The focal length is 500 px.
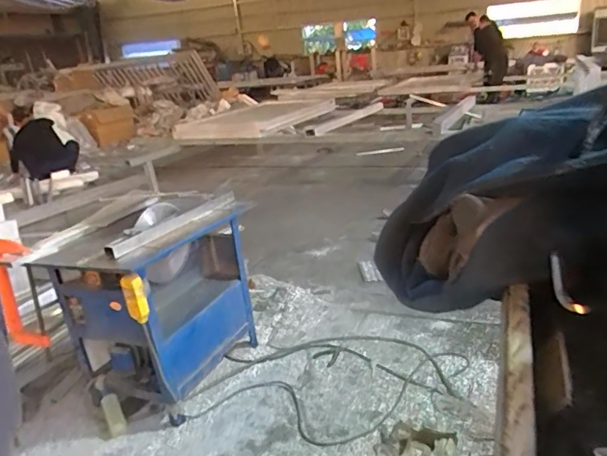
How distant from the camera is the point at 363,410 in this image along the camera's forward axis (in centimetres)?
164.0

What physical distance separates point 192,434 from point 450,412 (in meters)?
0.841

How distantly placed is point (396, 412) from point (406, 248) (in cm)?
136.0

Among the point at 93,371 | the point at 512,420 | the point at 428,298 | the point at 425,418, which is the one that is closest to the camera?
the point at 512,420

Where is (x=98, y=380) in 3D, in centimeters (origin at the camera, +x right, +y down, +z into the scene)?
(-70.7, 53.3, 178.6)

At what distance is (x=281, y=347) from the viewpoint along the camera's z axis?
2023mm

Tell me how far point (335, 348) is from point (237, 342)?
15.64 inches

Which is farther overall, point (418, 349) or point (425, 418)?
point (418, 349)

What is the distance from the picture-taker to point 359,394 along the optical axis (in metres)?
1.707

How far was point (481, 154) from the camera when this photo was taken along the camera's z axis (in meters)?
0.328

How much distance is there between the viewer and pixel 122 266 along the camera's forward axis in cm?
153.3

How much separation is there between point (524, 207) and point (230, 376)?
1.743 metres

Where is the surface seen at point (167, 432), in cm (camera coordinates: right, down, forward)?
(-43.9, 66.8, 165.3)

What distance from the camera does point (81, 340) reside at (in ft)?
5.769

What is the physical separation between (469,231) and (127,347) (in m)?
1.602

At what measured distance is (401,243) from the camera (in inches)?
16.06

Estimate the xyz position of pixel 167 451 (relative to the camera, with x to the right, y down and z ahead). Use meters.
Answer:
(-0.423, 0.702, 1.583)

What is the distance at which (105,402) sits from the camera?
173.4 centimetres

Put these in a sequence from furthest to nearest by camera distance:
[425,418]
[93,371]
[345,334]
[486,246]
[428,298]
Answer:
1. [345,334]
2. [93,371]
3. [425,418]
4. [428,298]
5. [486,246]

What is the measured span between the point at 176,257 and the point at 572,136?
5.027 ft

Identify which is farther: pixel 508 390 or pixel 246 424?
pixel 246 424

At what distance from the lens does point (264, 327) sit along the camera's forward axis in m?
2.138
